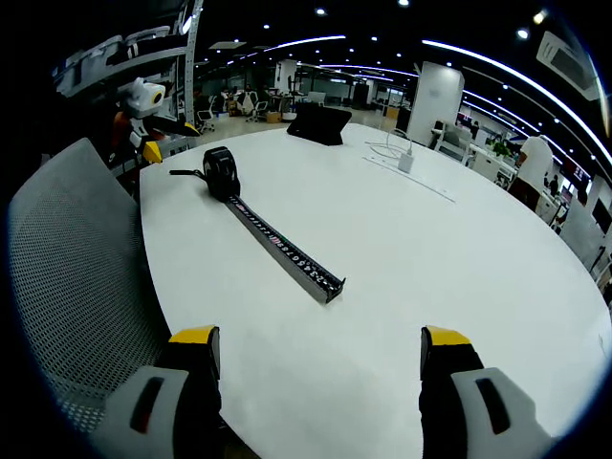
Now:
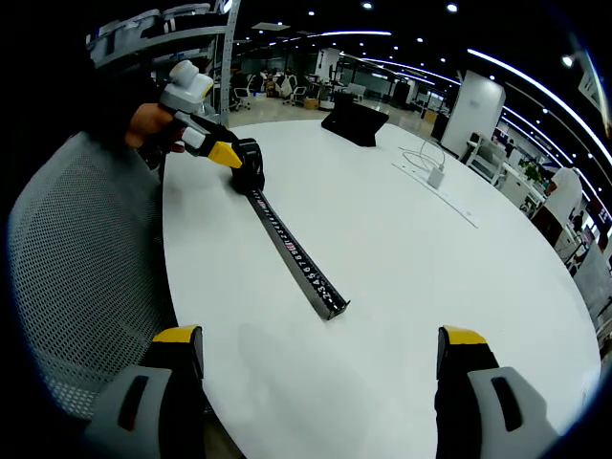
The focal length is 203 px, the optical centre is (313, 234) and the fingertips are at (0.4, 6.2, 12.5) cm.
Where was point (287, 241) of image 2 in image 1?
[271, 236]
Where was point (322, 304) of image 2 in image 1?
[317, 288]
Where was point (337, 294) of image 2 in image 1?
[330, 275]
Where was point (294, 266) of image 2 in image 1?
[281, 257]
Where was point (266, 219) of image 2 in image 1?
[247, 220]
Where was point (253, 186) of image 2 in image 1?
[230, 193]
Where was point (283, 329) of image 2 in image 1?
[281, 320]
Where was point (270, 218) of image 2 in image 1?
[250, 218]
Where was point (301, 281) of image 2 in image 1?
[292, 270]
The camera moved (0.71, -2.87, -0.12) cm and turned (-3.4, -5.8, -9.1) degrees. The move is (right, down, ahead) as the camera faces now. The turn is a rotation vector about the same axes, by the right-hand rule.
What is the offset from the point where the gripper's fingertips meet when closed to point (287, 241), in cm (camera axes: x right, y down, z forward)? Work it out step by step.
In image 1: (271, 236)
Lens distortion: small
Corrected for the turn = (271, 236) rotated by (3.4, 5.8, 9.1) degrees = (293, 219)
Parallax in y = 219 − 241 = -22 px
Pixels from centre = 219 − 234 = -15 px
Depth = (focal length × move down − pixels from centre × move ahead) / parallax = (203 × (-2.87) − (-15) × (-0.12)) / (-22) = (-582.61 − 1.8) / (-22) = -584.41 / (-22) = 26.6 cm
Right of the camera = (x − centre x) × depth / focal length = (287 − 313) × 26.6 / 203 = -3.4 cm
Down from the camera = (y − centre y) × depth / focal length = (241 − 234) × 26.6 / 203 = 0.9 cm
From the fingertips = (right, down, depth) − fingertips = (-3.4, 0.9, 26.6) − (0.4, 6.2, 12.5) = (-3.8, -5.3, 14.1) cm
Between the fingers? no
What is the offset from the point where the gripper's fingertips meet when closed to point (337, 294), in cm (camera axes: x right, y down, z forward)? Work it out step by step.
In image 1: (330, 275)
Lens distortion: small
Corrected for the turn = (330, 275) rotated by (3.4, 5.8, 9.1) degrees = (345, 267)
Parallax in y = 267 − 294 = -27 px
Pixels from centre = 267 − 234 = 33 px
Depth = (focal length × move down − pixels from centre × move ahead) / parallax = (203 × (-2.87) − 33 × (-0.12)) / (-27) = (-582.61 − (-3.96)) / (-27) = -578.65 / (-27) = 21.4 cm
Right of the camera ≈ 2.6 cm
Down from the camera ≈ 6.5 cm
From the fingertips = (right, down, depth) − fingertips = (2.6, 6.5, 21.4) − (0.4, 6.2, 12.5) = (2.2, 0.3, 8.9) cm
Between the fingers? no
